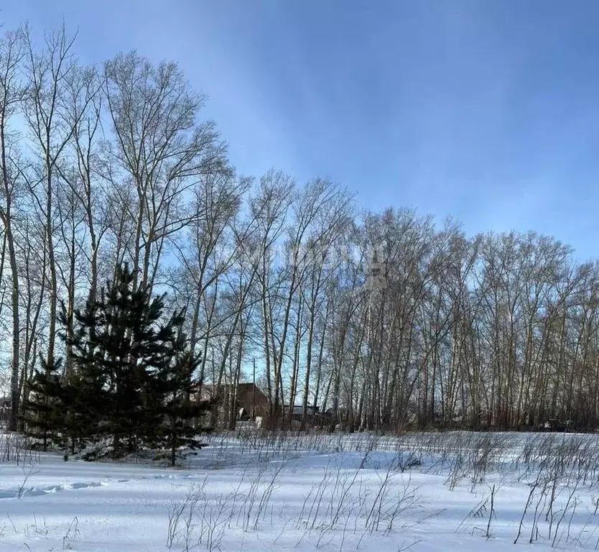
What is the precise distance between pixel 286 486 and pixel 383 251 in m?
24.6

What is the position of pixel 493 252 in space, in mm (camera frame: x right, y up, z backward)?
(13428, 1619, -36125)

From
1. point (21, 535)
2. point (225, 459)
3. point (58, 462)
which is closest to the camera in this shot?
point (21, 535)

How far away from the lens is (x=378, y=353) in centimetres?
2864

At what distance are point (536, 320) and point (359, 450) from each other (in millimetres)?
28406

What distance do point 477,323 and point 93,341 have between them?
108 ft

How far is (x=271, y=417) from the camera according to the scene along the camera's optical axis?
22.4 metres

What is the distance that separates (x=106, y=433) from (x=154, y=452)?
1.15 metres

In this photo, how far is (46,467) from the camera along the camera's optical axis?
827 centimetres

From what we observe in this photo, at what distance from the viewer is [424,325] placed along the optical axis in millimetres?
35719

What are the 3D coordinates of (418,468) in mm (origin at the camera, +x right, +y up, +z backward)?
(2135, -3463, -9352)

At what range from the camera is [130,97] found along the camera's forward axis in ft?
65.3

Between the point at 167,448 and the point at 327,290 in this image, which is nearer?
the point at 167,448

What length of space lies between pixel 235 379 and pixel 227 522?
2885 cm

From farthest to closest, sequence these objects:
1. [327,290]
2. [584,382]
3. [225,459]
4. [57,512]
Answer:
[584,382], [327,290], [225,459], [57,512]

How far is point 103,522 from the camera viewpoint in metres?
4.23

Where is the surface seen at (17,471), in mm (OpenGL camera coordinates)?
(-4088, -2828, -7551)

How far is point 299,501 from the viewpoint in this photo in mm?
5680

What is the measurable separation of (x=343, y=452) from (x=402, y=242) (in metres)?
19.7

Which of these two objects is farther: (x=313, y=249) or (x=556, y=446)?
(x=313, y=249)

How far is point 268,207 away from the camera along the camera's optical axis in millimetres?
26828

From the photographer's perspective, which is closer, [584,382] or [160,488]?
[160,488]

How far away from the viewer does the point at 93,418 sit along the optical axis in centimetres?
988
